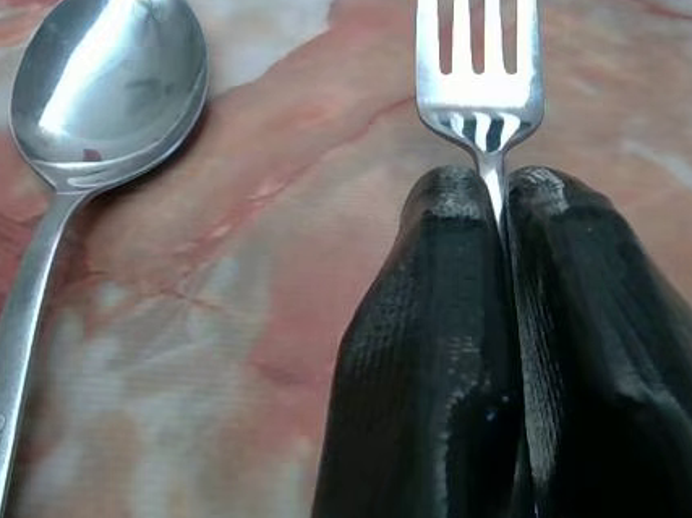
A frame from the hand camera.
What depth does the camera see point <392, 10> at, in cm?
Approx. 18.7 centimeters.
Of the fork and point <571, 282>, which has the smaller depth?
Point <571, 282>.
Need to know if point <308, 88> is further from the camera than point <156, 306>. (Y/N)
Y.
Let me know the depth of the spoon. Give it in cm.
Approx. 14.8 centimeters.
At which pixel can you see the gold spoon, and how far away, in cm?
No gold spoon visible.
